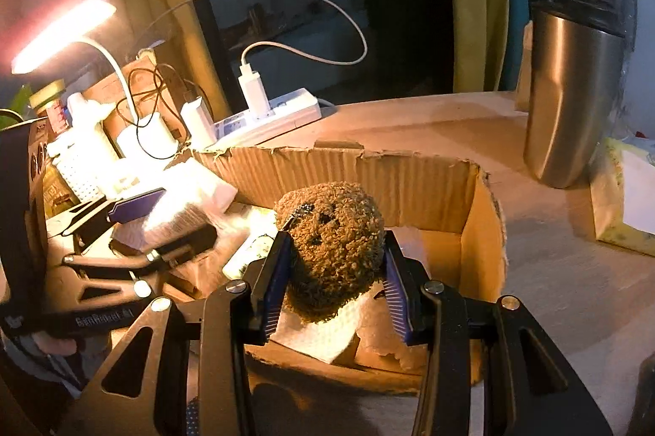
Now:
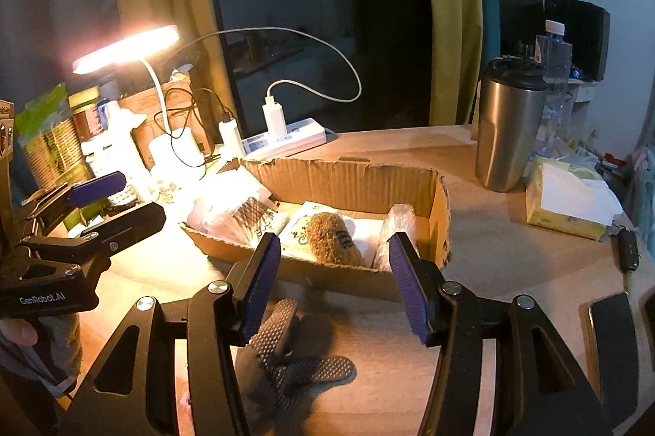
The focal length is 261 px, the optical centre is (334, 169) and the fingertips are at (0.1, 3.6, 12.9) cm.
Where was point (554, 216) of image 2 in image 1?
[633, 232]
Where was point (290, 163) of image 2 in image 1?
[249, 154]
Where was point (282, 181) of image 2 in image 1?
[245, 178]
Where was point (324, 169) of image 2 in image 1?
[295, 161]
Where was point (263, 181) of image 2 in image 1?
[224, 177]
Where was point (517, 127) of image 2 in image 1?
[589, 88]
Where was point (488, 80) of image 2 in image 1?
[546, 16]
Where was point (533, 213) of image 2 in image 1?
[607, 227]
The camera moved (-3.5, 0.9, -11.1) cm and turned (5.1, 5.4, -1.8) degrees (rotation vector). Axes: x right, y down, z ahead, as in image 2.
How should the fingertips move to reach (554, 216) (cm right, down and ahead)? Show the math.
Same point in image 1: (633, 232)
Lens distortion: too large to triangulate
Depth by eye ≈ 21.3 cm
Right of the camera ≈ 24.9 cm
Down from the camera ≈ 5.3 cm
Offset = (right, down, depth) - fingertips = (24.9, 5.3, 21.3) - (0.1, 3.6, 12.9) = (24.8, 1.7, 8.4) cm
Is that point where the fingertips would close? no
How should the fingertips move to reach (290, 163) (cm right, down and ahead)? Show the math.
Same point in image 1: (249, 154)
Lens distortion: small
With the camera's turn undone = (249, 154) rotated by (-5.1, -5.4, 1.8) degrees = (221, 174)
Disparity in x = 221 - 290 = -69 px
Pixels from centre = 221 - 334 = -113 px
Depth = (focal length · move right - pixels from centre · move ahead) / disparity = (261 · (-3.5) - (-113) · (-11.1)) / (-69) = (-913.5 - 1254.3) / (-69) = -2167.8 / (-69) = 31.4 cm
Right of the camera = (x - centre x) · depth / focal length = (290 - 334) · 31.4 / 261 = -5.3 cm
Down from the camera = (y - centre y) · depth / focal length = (163 - 169) · 31.4 / 261 = -0.7 cm
Offset = (right, down, depth) - fingertips = (-5.3, -0.7, 31.4) - (0.1, 3.6, 12.9) = (-5.4, -4.3, 18.5) cm
Is that point where the fingertips would close? no
